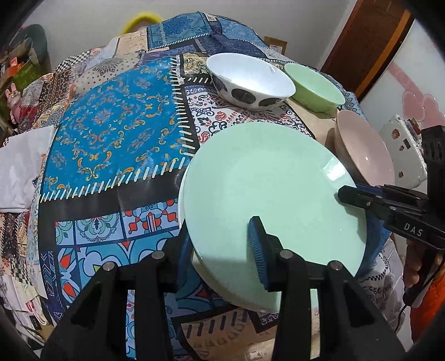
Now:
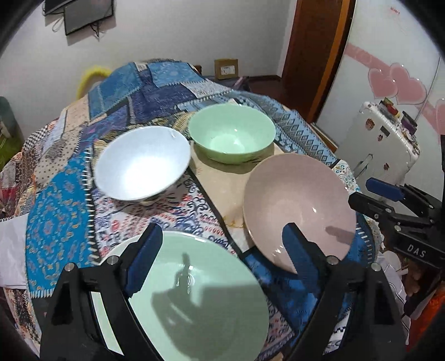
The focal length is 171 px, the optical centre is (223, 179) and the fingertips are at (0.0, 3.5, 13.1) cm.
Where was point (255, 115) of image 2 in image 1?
[328, 83]
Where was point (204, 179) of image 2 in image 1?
[297, 110]
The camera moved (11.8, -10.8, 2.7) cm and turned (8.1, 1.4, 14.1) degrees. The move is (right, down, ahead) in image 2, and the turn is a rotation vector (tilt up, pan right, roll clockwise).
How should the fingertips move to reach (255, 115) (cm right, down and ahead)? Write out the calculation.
In image 1: (328, 83)
Lens distortion: too large to triangulate
Depth: about 30.3 cm
Right of the camera: about 6.1 cm
Down from the camera: about -12.2 cm
From the fingertips = (right, down, depth) - fingertips = (6.1, -12.2, 30.3) - (0.0, 3.5, 13.1) = (6.1, -15.7, 17.2) cm
Would closing now pinch that exact spot? no
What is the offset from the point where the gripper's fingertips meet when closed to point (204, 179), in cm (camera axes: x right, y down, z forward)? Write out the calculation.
In image 1: (297, 110)
Lens distortion: too large to triangulate
Depth: about 24.7 cm
Right of the camera = (x - centre x) * depth / focal length = (204 - 223) * 24.7 / 171 = -2.7 cm
Down from the camera = (y - centre y) * depth / focal length = (179 - 179) * 24.7 / 171 = 0.0 cm
From the fingertips = (right, down, depth) - fingertips = (-2.7, 0.0, 24.7) - (0.0, 3.5, 13.1) = (-2.7, -3.5, 11.6) cm
Would closing now pinch that exact spot? no
